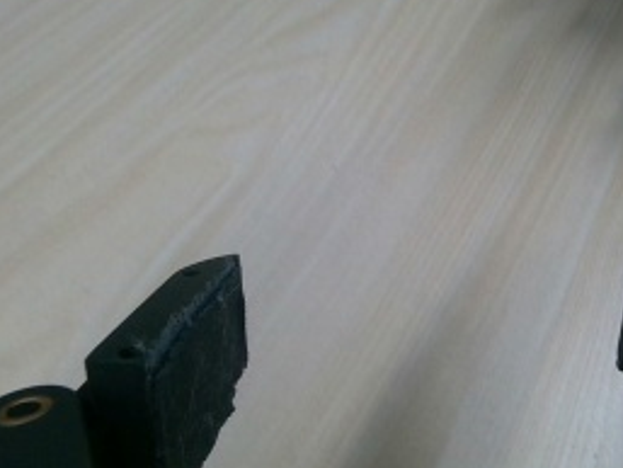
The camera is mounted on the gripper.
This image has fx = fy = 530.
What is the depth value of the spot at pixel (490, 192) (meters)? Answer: Its depth is about 0.190 m.
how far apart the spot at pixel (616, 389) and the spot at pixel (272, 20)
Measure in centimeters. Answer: Around 20.1 cm, point to point.
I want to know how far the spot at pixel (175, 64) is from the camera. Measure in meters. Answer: That's 0.225 m.
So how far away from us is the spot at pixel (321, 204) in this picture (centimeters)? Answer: That's 19.0 cm.
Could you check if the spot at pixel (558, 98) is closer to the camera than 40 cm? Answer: Yep
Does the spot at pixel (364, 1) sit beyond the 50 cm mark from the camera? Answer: Nope
